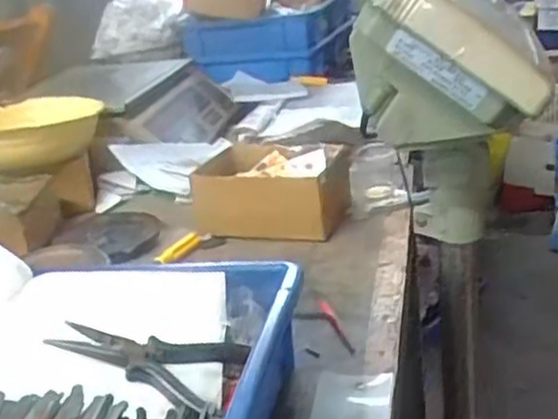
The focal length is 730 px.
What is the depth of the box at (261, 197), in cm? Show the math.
Edges: (190, 189), (350, 192)
Actual size ~ 17.8 cm
Size in pixels = sqrt((350 - 190)**2 + (192 - 189)**2) = 160 px
Depth = focal length * actual size / size in pixels = 730 * 17.8 / 160 = 81.2 cm
